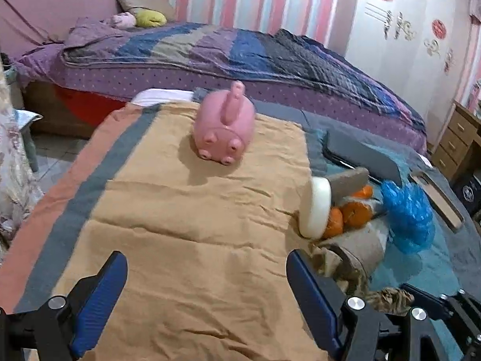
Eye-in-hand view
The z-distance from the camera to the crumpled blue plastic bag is 191 millimeters.
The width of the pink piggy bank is 71 millimeters.
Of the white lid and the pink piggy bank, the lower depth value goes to the white lid.
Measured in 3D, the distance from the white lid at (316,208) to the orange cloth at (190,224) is 114 millimeters.
